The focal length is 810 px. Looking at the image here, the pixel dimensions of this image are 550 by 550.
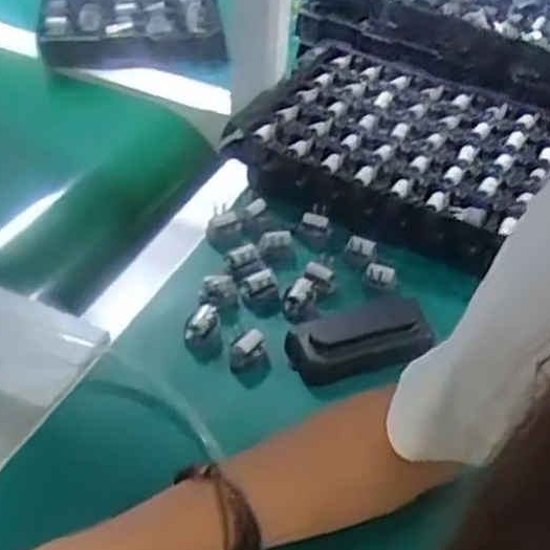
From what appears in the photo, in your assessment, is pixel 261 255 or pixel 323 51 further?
pixel 323 51

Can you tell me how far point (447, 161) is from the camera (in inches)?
27.37

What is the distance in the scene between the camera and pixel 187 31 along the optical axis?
3.019 feet

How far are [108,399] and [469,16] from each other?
0.518 meters

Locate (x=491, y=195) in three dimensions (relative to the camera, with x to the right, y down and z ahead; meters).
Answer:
(0.180, -0.066, 0.662)

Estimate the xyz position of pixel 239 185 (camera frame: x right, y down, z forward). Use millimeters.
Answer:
(-31, -79, 728)

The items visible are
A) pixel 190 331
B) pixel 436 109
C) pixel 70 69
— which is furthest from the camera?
pixel 70 69

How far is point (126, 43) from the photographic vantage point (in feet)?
2.923

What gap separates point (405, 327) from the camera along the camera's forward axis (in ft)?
1.952

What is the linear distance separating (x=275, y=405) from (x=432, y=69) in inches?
15.35

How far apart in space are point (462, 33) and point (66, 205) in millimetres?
419

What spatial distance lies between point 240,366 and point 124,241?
0.295m

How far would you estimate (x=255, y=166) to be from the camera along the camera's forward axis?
718 millimetres

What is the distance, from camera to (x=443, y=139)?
0.716 m

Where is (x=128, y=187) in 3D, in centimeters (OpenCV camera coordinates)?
(-14.2, -8.6, 80.4)

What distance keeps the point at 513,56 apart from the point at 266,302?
0.365m

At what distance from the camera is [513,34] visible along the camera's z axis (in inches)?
31.08

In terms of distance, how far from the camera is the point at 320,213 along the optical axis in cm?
68.9

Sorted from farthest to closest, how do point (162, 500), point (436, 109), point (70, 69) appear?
point (70, 69)
point (436, 109)
point (162, 500)

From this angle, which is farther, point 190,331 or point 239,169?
point 239,169

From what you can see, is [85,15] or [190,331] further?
[85,15]

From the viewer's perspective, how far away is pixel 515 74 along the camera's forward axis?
76.9 cm

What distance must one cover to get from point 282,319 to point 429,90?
11.26 inches
